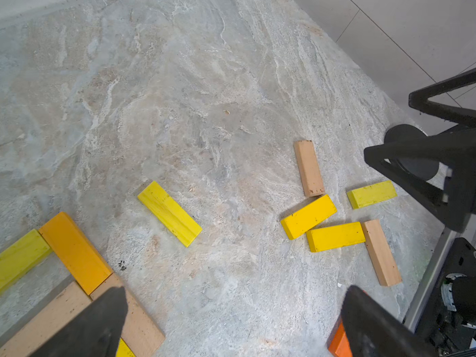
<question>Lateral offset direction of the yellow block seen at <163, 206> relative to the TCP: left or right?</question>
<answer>left</answer>
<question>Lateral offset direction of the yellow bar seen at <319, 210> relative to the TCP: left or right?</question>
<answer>right</answer>
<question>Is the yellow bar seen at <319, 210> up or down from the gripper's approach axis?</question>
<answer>down</answer>
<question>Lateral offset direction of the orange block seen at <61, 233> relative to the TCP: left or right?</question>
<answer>left</answer>
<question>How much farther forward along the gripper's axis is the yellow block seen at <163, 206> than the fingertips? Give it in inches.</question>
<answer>about 6.8 inches</answer>
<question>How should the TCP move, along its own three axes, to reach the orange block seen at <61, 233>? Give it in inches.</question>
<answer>left: 7.5 inches, down: 3.5 inches and forward: 5.2 inches</answer>
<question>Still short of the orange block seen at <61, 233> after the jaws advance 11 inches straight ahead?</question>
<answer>no</answer>
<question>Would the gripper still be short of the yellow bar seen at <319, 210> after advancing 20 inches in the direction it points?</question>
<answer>no</answer>
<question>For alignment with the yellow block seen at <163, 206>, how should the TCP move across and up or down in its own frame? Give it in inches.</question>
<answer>left: 3.5 inches and down: 3.5 inches</answer>
